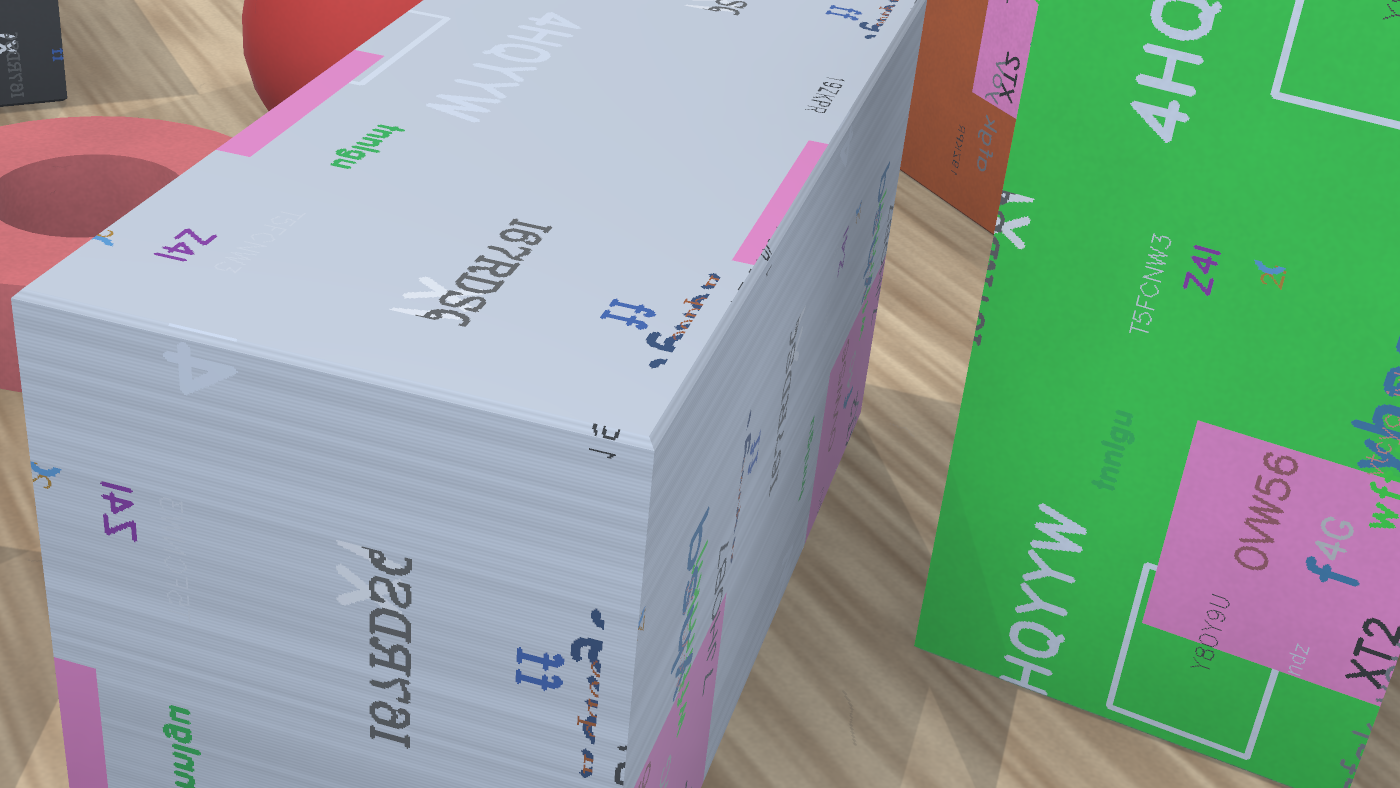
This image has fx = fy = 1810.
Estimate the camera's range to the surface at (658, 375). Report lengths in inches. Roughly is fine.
The distance between the camera and the surface at (658, 375) comes out to 6 inches.
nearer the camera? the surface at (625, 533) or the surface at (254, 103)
Between the surface at (625, 533) and the surface at (254, 103), the lens is nearest to the surface at (625, 533).
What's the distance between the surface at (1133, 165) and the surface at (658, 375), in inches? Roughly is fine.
The direct distance between the surface at (1133, 165) and the surface at (658, 375) works out to 3 inches.
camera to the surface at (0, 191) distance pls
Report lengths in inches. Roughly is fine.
Along the camera's viewing axis, the surface at (0, 191) is 12 inches out.
